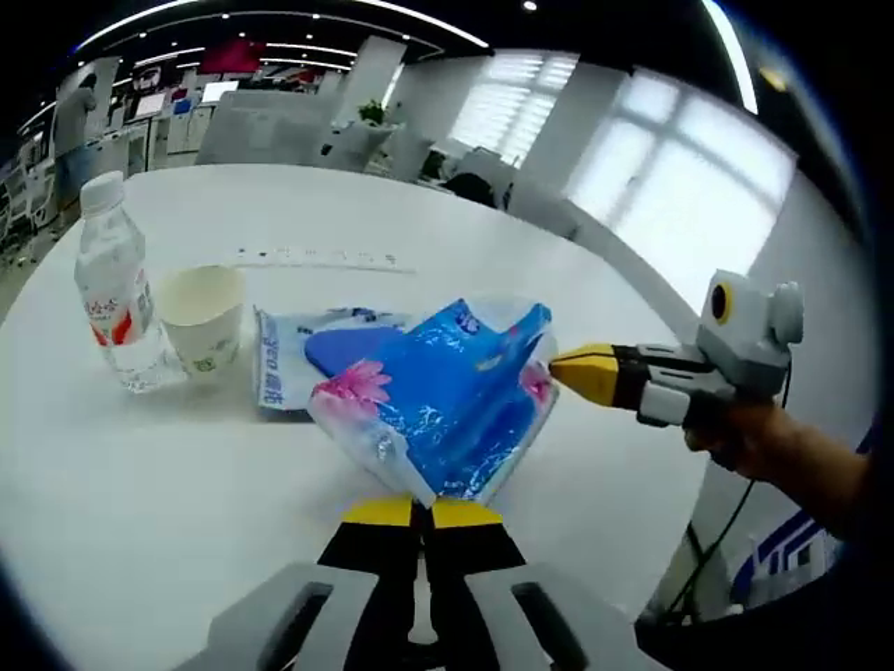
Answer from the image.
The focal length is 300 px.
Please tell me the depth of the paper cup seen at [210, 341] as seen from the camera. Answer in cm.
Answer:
18.9
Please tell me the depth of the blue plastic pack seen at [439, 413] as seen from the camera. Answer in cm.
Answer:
12.5
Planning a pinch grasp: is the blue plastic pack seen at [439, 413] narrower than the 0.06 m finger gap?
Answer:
No.
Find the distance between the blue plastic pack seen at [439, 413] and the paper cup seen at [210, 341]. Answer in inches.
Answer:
7.8
